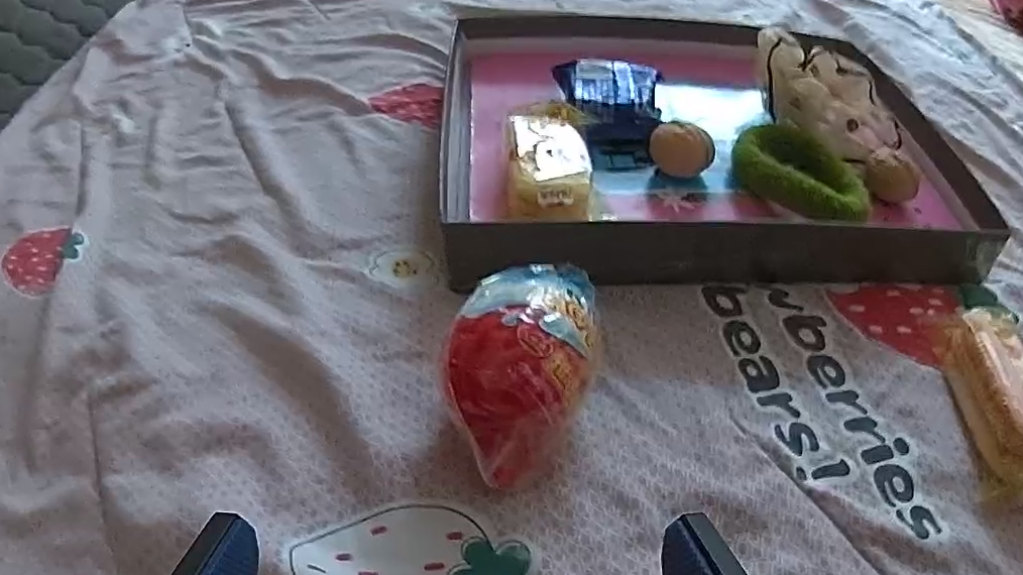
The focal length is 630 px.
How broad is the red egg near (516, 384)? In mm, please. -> 44 mm
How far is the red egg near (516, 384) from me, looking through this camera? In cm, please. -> 17.9 cm
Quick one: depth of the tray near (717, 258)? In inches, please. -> 10.1 in
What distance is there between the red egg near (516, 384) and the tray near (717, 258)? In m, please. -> 0.133 m
